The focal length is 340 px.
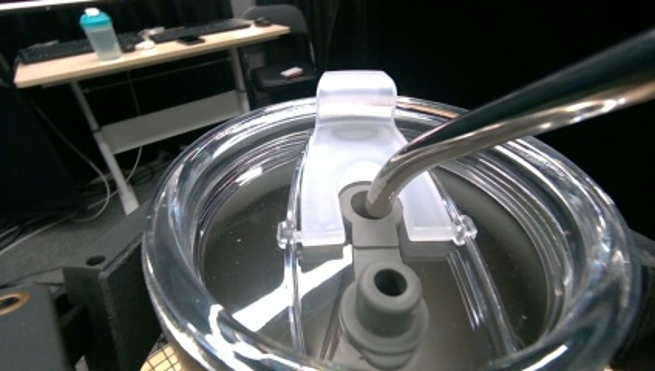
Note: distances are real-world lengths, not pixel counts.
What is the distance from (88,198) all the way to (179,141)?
581mm

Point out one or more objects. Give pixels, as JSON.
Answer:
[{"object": "clear plastic lid", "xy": [386, 255]}]

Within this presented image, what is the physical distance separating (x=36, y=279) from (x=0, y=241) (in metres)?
0.370

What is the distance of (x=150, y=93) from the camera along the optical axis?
5.542 ft

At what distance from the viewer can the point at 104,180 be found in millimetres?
1852

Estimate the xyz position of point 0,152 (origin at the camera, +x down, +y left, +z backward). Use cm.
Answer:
(-13.4, 130.4, -133.0)

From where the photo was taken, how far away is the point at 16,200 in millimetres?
1467

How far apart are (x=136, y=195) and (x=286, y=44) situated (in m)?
1.254

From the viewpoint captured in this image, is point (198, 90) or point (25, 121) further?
point (198, 90)

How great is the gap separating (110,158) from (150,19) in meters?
0.707

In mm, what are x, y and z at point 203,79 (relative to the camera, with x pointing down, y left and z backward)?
(-569, 668, -1792)

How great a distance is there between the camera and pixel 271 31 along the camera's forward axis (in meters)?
1.457

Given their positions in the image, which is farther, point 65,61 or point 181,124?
point 181,124

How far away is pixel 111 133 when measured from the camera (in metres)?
1.673

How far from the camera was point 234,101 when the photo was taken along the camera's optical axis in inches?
75.29

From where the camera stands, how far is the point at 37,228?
161.7cm

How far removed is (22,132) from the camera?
129.4 cm
